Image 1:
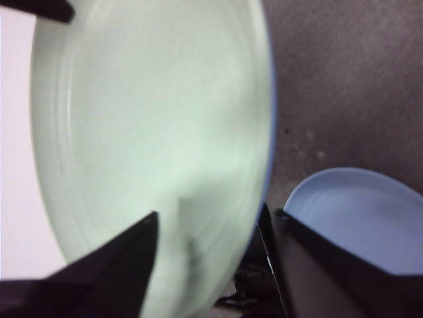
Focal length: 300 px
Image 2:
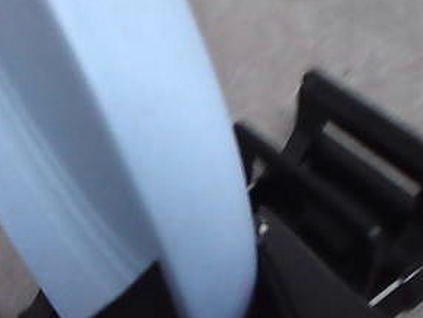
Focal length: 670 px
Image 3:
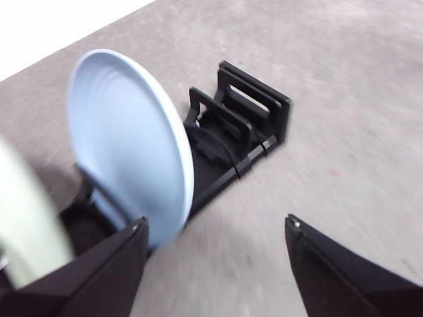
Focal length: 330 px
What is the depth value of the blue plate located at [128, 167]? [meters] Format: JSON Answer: {"result_m": 0.345}
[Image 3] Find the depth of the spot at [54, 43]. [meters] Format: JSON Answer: {"result_m": 0.604}
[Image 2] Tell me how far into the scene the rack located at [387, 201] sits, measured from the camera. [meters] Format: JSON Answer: {"result_m": 0.360}
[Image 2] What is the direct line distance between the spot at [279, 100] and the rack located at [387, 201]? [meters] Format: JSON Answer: {"result_m": 0.150}
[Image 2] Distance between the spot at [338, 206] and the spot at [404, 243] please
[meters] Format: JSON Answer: {"result_m": 0.058}
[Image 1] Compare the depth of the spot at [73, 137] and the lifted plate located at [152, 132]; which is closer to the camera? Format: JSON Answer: {"result": "lifted plate located at [152, 132]"}
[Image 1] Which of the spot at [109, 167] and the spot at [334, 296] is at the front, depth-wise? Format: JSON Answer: {"result": "spot at [334, 296]"}
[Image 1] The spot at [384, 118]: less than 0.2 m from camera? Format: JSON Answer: {"result": false}
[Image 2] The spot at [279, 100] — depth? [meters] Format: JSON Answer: {"result_m": 0.487}
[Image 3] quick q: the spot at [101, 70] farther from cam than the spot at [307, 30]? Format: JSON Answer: {"result": false}
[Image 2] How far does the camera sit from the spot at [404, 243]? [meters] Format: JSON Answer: {"result_m": 0.351}
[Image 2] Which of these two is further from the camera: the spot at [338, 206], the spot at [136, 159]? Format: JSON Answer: {"result": "spot at [338, 206]"}
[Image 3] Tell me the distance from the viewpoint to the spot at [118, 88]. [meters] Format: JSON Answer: {"result_m": 0.321}
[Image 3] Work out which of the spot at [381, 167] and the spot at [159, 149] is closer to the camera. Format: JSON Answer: {"result": "spot at [159, 149]"}
